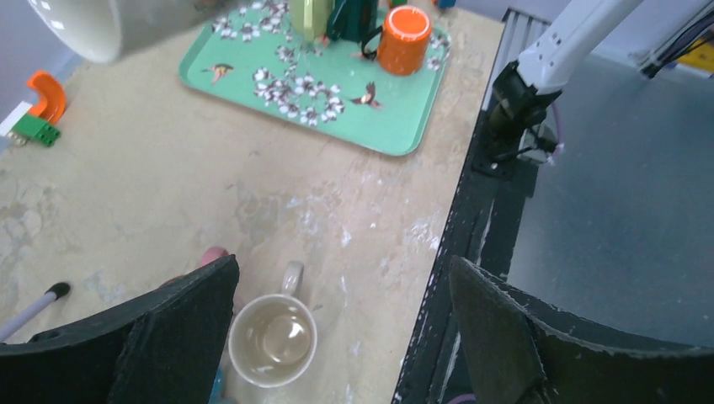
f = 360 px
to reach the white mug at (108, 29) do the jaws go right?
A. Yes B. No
B

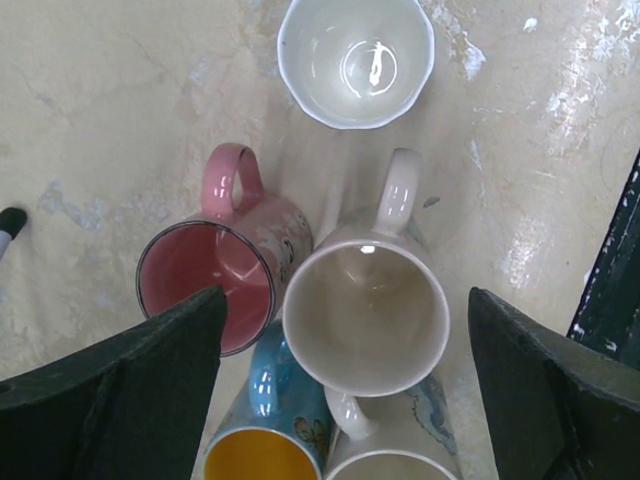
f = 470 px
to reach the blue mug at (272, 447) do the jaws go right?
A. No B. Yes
A

